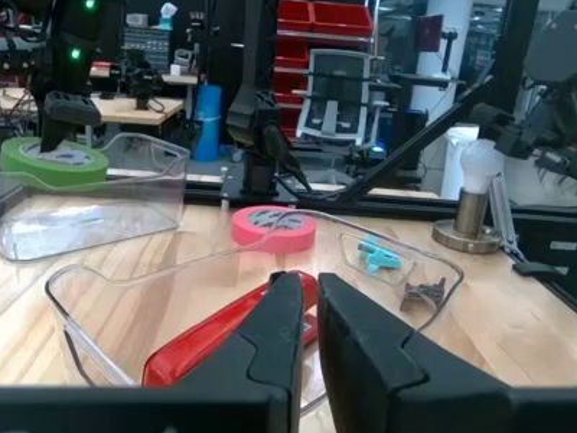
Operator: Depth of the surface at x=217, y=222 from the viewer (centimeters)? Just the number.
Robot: 68.7
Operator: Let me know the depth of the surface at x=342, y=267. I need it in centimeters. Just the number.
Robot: 58.5
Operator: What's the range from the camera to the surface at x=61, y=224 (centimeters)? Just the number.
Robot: 54.3
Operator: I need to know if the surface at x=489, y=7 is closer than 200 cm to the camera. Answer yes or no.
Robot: No
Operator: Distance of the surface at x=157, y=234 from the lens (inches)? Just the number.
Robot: 24.6
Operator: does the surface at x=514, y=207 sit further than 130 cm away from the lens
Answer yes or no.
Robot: No
